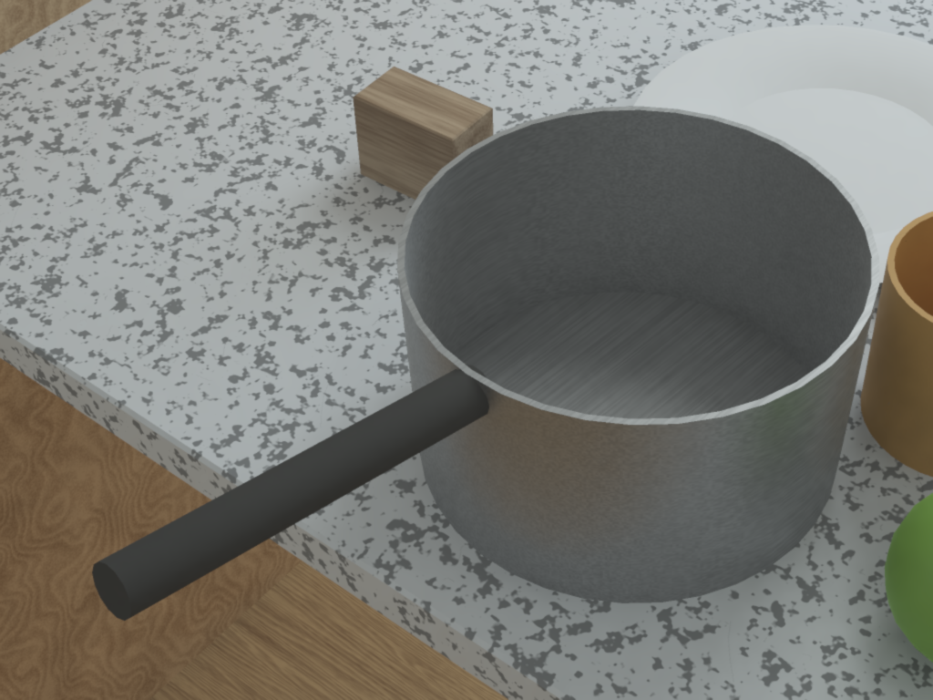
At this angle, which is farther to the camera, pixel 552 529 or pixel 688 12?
pixel 688 12

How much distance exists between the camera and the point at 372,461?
60.2 centimetres

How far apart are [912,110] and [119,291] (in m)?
0.451

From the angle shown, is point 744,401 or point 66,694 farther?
point 66,694

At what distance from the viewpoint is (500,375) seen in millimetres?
793

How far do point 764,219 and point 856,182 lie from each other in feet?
0.473

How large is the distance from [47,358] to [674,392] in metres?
0.311

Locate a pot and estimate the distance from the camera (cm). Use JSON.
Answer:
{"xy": [597, 321], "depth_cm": 81.7}

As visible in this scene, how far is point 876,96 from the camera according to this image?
94.1 cm

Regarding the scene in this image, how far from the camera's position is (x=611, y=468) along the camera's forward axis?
0.636 m

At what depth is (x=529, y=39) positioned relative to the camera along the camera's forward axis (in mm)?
1001

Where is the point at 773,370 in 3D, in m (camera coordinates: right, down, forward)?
(0.147, 0.010, 0.788)

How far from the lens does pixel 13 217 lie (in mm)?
897

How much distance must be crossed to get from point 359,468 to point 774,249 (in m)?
0.267

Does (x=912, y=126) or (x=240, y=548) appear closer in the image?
(x=240, y=548)

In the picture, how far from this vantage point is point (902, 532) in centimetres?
65.3

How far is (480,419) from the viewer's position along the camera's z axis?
0.652 m

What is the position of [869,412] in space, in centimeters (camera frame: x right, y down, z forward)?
(18.6, 2.9, 75.9)
